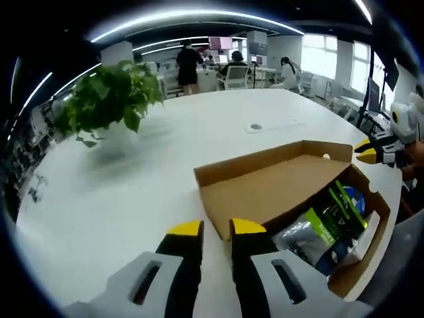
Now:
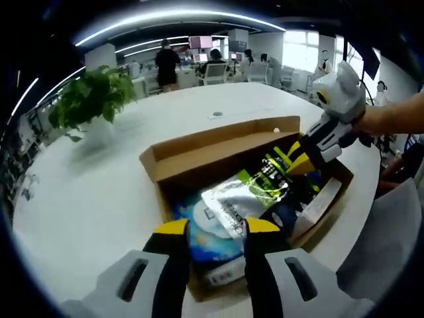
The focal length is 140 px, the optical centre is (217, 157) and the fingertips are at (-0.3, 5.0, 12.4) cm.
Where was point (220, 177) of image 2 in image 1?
[288, 217]
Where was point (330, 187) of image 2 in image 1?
[373, 221]
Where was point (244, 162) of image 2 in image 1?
[310, 201]
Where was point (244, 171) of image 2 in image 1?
[312, 210]
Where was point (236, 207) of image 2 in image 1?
[301, 246]
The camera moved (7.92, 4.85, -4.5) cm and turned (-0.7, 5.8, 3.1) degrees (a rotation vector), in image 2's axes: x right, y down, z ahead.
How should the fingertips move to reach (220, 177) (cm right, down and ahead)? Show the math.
Match in image 1: (288, 217)
Lens distortion: too large to triangulate
Depth: about 21.8 cm
Right of the camera: about 0.6 cm
Down from the camera: about 3.0 cm
Offset = (right, down, depth) - fingertips = (0.6, 3.0, 21.8) - (-0.3, 5.0, 12.4) = (0.9, -2.0, 9.4) cm
Would closing now pinch that exact spot? no
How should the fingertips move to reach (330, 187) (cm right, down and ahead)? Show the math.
Match in image 1: (373, 221)
Lens distortion: too large to triangulate
Depth: about 17.7 cm
Right of the camera: about 19.2 cm
Down from the camera: about 5.0 cm
Offset = (right, down, depth) - fingertips = (19.2, 5.0, 17.7) - (-0.3, 5.0, 12.4) = (19.5, 0.0, 5.3) cm
Would closing now pinch that exact spot? no
